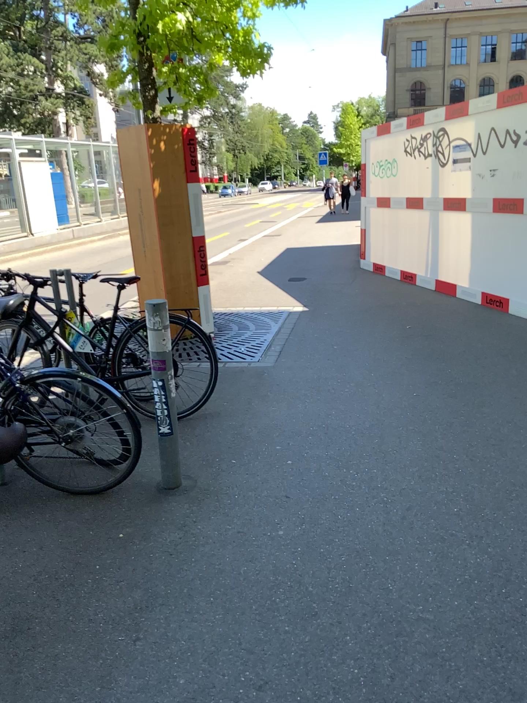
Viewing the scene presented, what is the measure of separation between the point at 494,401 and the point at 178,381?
2.23m

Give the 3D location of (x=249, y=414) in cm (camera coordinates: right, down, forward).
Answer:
(-10, 42, 380)

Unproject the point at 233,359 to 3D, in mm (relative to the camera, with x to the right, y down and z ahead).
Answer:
(-267, 88, 4996)

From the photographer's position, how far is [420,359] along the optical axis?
462 cm

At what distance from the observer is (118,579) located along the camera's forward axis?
7.44 ft

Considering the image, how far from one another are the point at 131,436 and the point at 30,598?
0.85 meters

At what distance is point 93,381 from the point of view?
2.75m

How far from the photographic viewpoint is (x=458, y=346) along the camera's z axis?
4.92 metres

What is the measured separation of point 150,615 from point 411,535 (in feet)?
3.52

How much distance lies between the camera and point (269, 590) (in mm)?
2146

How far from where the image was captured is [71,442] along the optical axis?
2.97m

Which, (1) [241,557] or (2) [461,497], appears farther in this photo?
(2) [461,497]

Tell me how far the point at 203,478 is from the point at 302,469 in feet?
1.68

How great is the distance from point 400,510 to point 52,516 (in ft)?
5.30

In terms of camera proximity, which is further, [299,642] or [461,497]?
[461,497]

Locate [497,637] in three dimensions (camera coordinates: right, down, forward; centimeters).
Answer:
(74, 92, 187)

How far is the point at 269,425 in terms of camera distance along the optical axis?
361 centimetres

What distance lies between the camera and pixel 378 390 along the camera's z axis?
4055 mm

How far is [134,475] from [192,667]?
4.57 ft

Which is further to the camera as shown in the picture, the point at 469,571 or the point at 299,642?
the point at 469,571

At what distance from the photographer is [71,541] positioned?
2549 millimetres

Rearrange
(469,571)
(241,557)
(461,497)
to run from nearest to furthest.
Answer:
1. (469,571)
2. (241,557)
3. (461,497)

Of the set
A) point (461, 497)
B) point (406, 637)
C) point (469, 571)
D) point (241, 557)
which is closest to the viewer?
point (406, 637)
